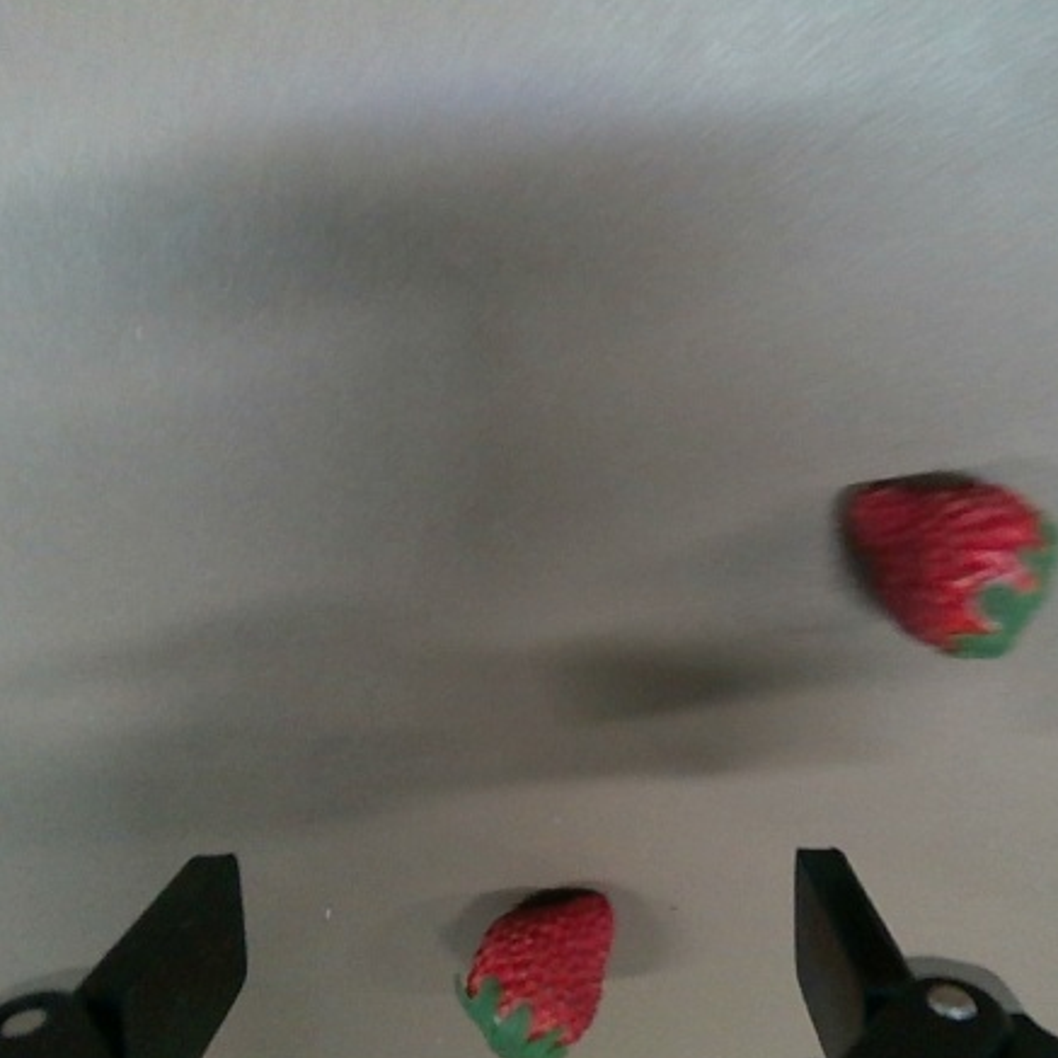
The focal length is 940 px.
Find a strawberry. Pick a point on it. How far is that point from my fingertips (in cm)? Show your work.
Where the fingertips would meet: at (520, 867), depth ≈ 16.4 cm
Strawberry: at (531, 993), depth ≈ 20.6 cm
Ahead = object depth - fingertip depth = 20.6 - 16.4 = 4.2 cm
Right of the fingertips ≈ 0.0 cm
Down from the fingertips ≈ 4.4 cm
Total distance = √(ahead² + right² + down²) = √(4.2² + 0.0² + 4.4²) = 6.1 cm
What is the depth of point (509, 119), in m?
0.158
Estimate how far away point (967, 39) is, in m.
0.148
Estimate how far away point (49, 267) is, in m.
0.174
